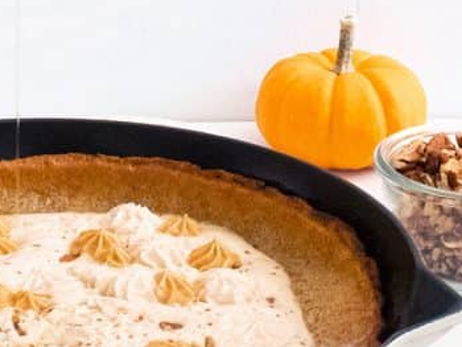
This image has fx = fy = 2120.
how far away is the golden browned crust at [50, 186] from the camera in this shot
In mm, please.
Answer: About 837 mm
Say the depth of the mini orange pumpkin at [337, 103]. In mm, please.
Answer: About 958 mm
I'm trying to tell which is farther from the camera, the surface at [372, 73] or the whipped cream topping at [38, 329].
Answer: The surface at [372, 73]
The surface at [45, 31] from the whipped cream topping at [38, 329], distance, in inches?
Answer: About 12.8 in
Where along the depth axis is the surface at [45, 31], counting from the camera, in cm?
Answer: About 103.7 cm
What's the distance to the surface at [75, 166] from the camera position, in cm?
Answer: About 83.7 cm
